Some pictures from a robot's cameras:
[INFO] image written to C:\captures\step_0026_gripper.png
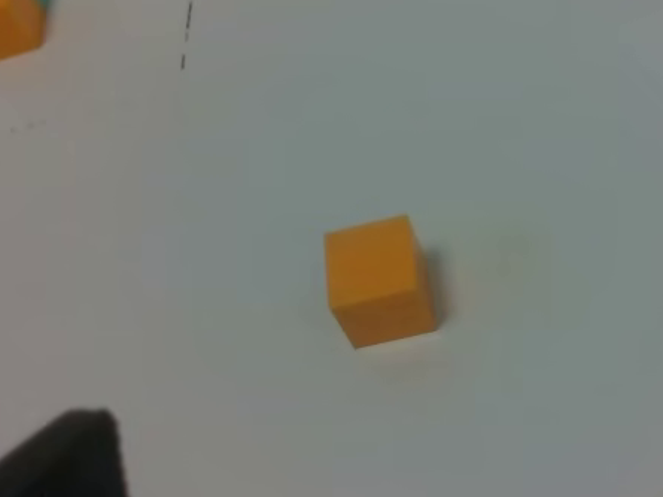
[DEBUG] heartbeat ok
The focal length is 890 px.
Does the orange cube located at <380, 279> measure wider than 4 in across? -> No
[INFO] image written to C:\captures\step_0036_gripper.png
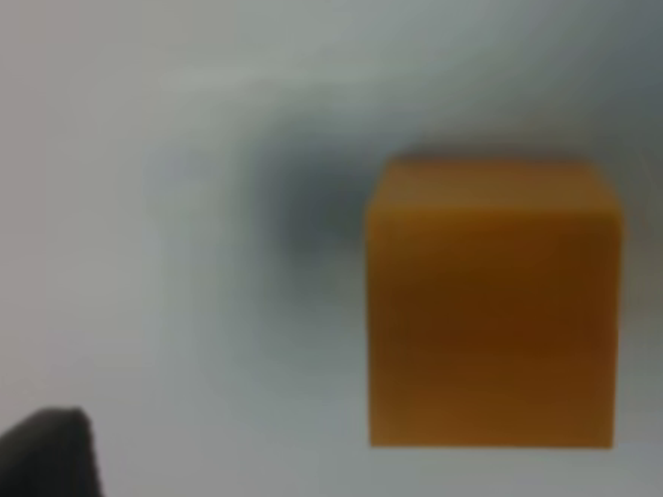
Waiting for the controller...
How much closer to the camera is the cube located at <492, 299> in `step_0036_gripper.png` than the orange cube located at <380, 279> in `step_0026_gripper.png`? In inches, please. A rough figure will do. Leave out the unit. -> 10
